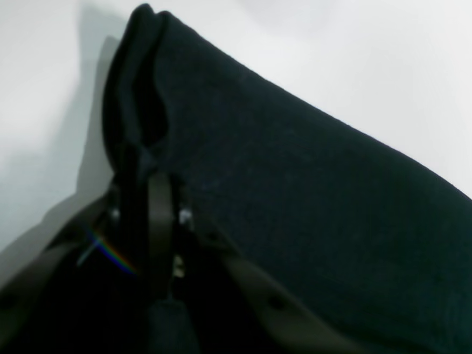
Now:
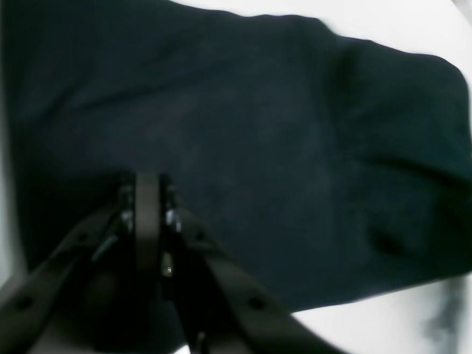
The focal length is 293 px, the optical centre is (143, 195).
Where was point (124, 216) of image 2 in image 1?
on the gripper
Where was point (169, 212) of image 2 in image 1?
on the gripper
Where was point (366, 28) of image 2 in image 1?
out of view
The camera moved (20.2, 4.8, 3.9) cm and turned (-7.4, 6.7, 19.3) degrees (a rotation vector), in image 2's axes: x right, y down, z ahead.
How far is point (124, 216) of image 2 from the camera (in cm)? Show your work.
Match in image 1: it moves with the camera, so can't triangulate
Depth ≈ 9.5 cm
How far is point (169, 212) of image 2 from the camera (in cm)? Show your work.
Match in image 1: it moves with the camera, so can't triangulate
Depth ≈ 9.6 cm
